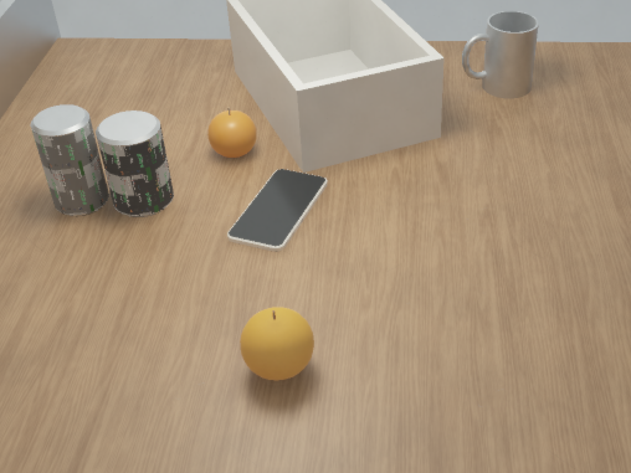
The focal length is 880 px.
<question>Camera distance of the mug at column 506, row 54?</question>
<answer>1221 mm</answer>
<question>Which one is less deep in the scene, the phone at column 277, row 210 or the point at column 191, row 402?</question>
<answer>the point at column 191, row 402</answer>
<question>Is the can at column 70, row 159 farther from the camera than the point at column 13, row 119, or is it the other way around?</question>
<answer>the point at column 13, row 119</answer>
<question>What's the range from the camera to the point at column 514, row 226?</question>
<answer>1032 mm</answer>
<question>Between the point at column 129, row 170 and the point at column 619, row 400, which is at greater depth?</question>
<answer>the point at column 129, row 170</answer>
<question>How distant is the point at column 514, row 226 from the phone at column 277, row 210?</question>
<answer>285 mm</answer>
